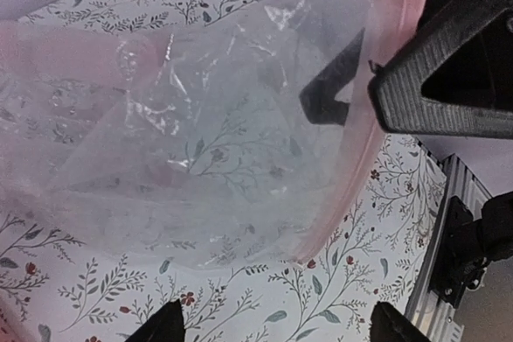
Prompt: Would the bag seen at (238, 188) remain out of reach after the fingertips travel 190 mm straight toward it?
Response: Yep.

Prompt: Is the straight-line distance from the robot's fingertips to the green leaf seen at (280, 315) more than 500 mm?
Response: Nope.

